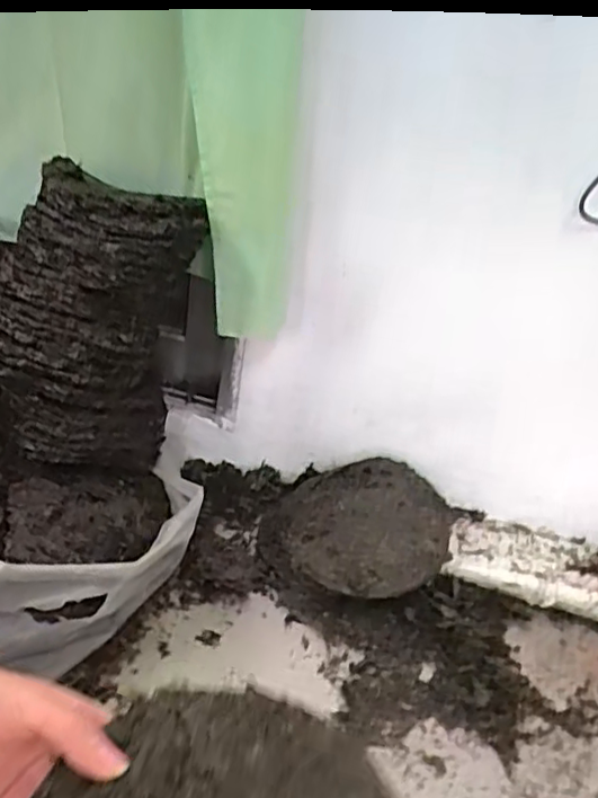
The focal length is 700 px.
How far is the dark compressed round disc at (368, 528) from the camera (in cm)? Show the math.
Edges: (259, 530), (451, 530)
Real span ≈ 24.3 cm
Apparent span = 451 − 259 = 192 px
Depth = focal length × real span ÷ apparent span = 700 × 24.3 ÷ 192 = 88.6 cm
